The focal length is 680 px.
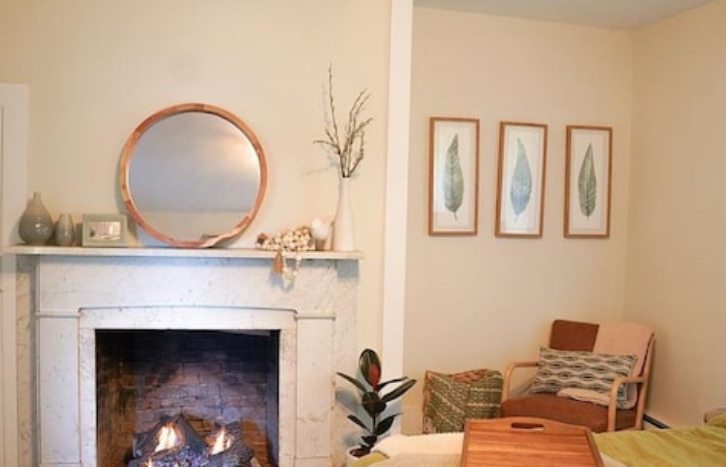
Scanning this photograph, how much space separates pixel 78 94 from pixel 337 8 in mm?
1394

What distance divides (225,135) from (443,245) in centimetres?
163

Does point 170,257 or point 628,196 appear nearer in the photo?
point 170,257

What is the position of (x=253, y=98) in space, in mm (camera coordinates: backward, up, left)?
(-3599, 705, 569)

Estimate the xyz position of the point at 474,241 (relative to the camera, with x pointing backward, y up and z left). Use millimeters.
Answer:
(-4474, -50, -736)

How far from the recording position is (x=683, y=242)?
403cm

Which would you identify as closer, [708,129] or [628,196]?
[708,129]

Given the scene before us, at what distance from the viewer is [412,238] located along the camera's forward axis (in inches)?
174

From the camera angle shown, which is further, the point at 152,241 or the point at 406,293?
the point at 406,293

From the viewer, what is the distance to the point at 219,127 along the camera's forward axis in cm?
355

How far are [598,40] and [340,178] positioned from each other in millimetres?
2166

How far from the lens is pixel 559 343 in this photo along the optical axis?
438 centimetres

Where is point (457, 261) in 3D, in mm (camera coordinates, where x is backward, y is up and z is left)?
(-4466, -181, -622)

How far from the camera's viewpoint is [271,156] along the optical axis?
3.62 m

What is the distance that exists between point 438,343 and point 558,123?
5.51 feet

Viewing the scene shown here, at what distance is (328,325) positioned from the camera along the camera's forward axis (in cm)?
357

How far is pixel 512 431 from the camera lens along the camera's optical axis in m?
2.11

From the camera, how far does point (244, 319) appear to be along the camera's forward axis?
11.6 ft

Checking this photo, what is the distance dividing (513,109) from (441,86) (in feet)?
1.69

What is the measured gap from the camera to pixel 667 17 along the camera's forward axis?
4.18 m

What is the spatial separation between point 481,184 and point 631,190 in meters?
1.07
